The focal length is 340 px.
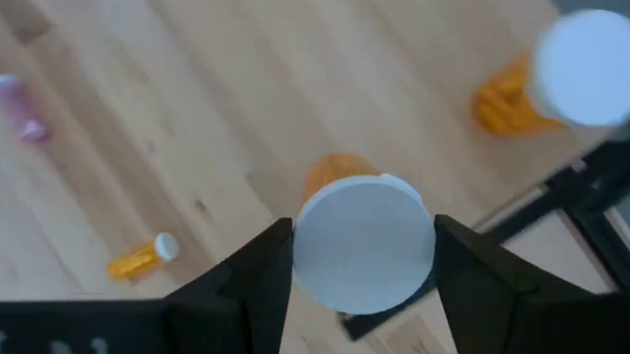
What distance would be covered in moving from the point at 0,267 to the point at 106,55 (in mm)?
235

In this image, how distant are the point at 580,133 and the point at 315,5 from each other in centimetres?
16.8

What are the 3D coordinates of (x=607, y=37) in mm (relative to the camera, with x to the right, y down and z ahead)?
(113, -54, 126)

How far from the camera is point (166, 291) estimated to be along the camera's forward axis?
13.46 inches

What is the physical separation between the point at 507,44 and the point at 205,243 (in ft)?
0.992

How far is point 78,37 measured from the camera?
343 millimetres

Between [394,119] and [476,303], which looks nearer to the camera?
[476,303]

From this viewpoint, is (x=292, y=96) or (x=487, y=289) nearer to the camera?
(x=487, y=289)

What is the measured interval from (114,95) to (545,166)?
1.226ft

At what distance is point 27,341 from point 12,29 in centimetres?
44.0

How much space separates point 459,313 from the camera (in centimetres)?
8.3

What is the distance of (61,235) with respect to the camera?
0.343m

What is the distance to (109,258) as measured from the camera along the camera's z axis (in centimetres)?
34.3

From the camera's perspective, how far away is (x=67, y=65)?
34.3 centimetres

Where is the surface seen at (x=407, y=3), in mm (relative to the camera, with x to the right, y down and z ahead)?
(53, -99, 190)

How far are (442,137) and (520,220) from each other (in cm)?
20.2

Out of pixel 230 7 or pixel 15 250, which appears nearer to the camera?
pixel 230 7

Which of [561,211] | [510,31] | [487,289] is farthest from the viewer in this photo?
[561,211]

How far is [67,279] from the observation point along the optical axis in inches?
13.51

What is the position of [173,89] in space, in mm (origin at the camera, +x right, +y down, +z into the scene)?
(-141, -88, 342)

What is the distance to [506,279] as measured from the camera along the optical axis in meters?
0.066

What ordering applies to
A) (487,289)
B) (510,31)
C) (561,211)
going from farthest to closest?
1. (561,211)
2. (510,31)
3. (487,289)

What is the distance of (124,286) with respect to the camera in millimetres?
342
